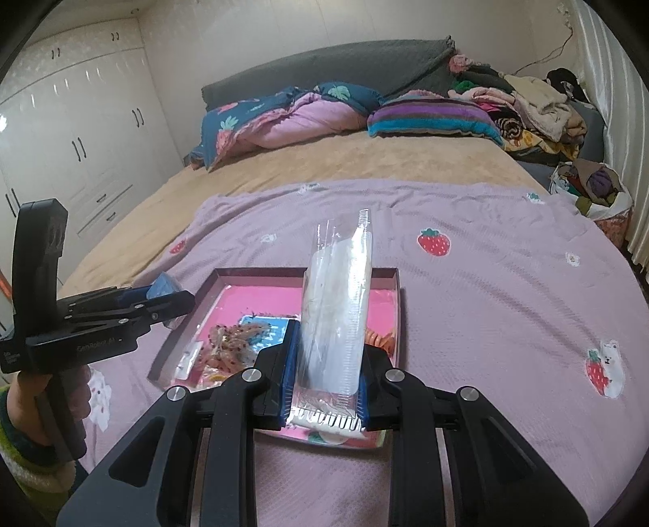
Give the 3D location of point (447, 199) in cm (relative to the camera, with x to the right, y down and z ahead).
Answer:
(27.4, -14.6, 48.3)

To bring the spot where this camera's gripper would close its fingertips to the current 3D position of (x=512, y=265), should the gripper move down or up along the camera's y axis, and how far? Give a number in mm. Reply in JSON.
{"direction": "up", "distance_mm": 38}

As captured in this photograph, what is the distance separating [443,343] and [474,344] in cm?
4.0

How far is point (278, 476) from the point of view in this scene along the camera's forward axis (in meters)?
0.180

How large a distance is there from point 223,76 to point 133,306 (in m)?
2.563

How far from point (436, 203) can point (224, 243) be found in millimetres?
465

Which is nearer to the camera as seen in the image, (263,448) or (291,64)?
(263,448)

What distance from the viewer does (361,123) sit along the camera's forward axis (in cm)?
111.0

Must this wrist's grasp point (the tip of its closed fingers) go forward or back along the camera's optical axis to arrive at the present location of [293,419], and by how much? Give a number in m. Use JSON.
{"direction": "forward", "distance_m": 0.069}

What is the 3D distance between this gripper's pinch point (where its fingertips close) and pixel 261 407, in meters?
0.066

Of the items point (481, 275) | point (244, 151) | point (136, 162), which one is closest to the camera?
point (481, 275)

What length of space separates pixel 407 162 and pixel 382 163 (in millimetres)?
80

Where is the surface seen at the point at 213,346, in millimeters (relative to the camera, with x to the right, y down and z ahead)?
(-142, 104, 290)

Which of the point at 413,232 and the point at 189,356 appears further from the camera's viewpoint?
the point at 413,232

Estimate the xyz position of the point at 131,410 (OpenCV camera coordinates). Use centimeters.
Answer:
(-28.9, 21.8, 24.5)

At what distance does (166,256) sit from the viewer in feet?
1.650

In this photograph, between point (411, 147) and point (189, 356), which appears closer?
point (189, 356)

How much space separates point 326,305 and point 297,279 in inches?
10.60

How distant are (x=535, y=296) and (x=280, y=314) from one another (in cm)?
37.0

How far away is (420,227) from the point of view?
1.407 ft

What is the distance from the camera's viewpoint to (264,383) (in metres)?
0.075

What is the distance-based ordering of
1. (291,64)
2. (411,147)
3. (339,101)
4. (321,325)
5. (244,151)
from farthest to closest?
(291,64) > (244,151) > (339,101) > (411,147) > (321,325)

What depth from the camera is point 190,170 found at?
4.687ft

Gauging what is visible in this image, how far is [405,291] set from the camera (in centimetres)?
32.7

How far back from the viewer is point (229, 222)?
59.1cm

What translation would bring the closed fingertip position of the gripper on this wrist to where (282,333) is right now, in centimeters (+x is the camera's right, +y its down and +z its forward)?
(-5.4, 5.1, 18.7)

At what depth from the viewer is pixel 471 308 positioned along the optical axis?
27.7 centimetres
